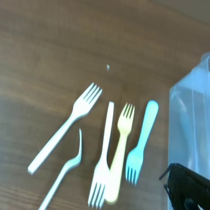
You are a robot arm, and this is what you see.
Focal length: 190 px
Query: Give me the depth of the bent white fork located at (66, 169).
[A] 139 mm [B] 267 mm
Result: B
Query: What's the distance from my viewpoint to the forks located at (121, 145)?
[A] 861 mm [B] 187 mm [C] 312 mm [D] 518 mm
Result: C
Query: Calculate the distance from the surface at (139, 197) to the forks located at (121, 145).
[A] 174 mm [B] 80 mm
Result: B
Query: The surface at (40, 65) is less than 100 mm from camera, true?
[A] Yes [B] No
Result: B
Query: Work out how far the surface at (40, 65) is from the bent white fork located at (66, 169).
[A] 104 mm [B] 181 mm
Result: B
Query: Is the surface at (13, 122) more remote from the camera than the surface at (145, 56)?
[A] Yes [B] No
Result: B
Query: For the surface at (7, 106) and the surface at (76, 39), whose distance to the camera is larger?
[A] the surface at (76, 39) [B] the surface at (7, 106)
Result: A
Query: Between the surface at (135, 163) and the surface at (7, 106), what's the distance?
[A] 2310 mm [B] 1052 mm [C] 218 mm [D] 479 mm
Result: C
